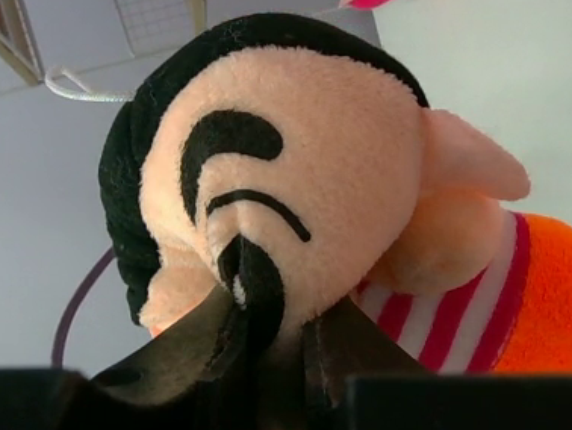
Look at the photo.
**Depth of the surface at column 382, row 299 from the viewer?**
6 inches

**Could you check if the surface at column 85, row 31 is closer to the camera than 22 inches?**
no

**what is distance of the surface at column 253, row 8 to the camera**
31 inches

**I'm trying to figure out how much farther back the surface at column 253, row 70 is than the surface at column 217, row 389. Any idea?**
2 inches

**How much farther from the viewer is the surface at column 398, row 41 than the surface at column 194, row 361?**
26 inches

